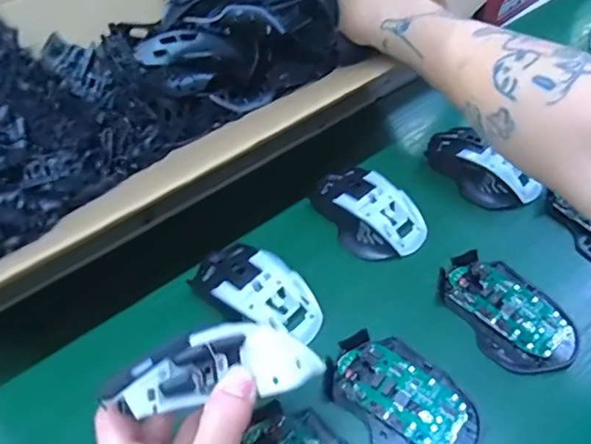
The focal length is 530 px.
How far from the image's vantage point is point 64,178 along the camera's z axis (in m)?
0.444

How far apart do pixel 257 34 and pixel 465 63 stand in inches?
10.33

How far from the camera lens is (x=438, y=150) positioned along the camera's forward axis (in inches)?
20.45

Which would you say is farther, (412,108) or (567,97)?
(412,108)

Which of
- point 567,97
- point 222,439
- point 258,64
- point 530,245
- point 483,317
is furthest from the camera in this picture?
point 258,64

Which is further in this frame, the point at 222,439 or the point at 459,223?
the point at 459,223

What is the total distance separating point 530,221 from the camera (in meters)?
0.465

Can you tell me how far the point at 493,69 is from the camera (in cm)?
33.6

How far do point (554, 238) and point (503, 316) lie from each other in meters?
0.105

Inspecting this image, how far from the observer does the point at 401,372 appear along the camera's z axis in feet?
1.276

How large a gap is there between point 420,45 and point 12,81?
342 millimetres

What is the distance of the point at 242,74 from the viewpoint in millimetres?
548

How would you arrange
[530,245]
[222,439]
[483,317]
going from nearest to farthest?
[222,439]
[483,317]
[530,245]

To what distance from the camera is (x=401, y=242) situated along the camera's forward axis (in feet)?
1.502

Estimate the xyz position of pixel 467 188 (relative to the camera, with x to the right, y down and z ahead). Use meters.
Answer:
(0.166, -0.032, 0.495)

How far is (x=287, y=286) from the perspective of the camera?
0.431 metres

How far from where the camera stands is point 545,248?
0.453 m

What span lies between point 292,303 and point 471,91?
21.2 centimetres

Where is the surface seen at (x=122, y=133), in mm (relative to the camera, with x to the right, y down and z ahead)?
(-153, -80, 505)

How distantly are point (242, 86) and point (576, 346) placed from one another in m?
0.394

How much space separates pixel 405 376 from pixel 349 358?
0.044m

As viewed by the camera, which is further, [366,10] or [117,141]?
[117,141]

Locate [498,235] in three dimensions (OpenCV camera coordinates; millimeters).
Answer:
(189, 13, 474)
